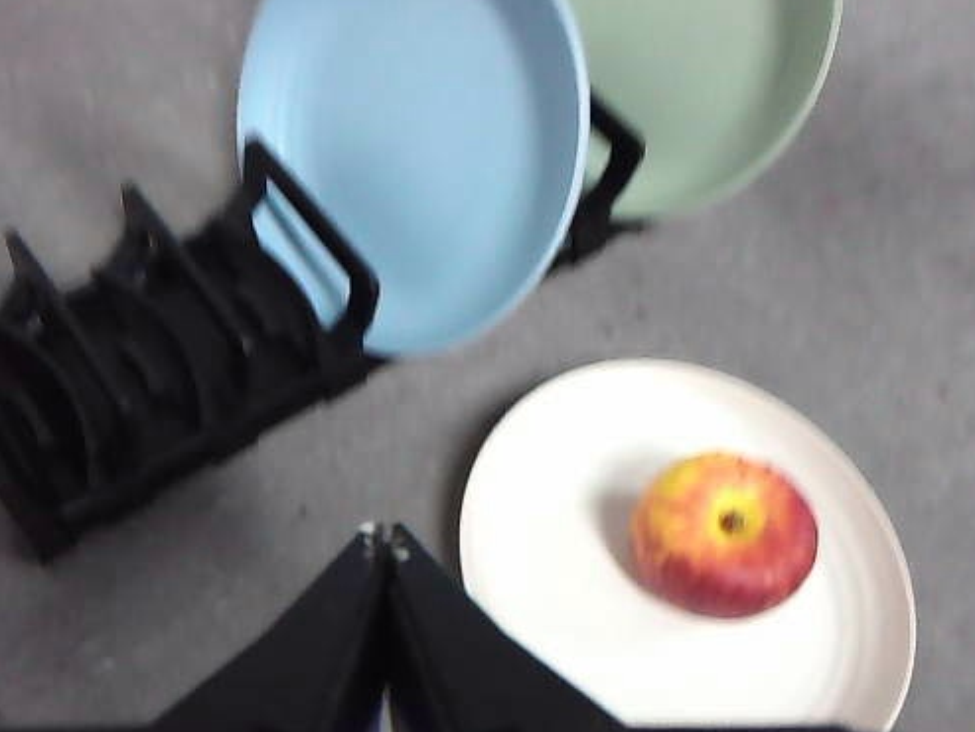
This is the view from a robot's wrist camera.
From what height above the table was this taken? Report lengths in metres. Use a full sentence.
The lens's height over the table is 0.390m.

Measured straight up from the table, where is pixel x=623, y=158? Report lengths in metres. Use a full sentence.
Measured up from the table, pixel x=623, y=158 is at 0.066m.

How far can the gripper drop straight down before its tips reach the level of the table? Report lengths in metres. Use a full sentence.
The fingertips are 0.263m off the table.

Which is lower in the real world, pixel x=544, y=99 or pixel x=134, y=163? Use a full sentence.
The one that's lower is pixel x=134, y=163.

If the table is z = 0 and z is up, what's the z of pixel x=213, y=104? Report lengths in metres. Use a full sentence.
Relative to the table, the height of pixel x=213, y=104 is 0.000m.

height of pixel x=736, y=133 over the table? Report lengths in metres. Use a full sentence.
Relative to the table, the height of pixel x=736, y=133 is 0.087m.

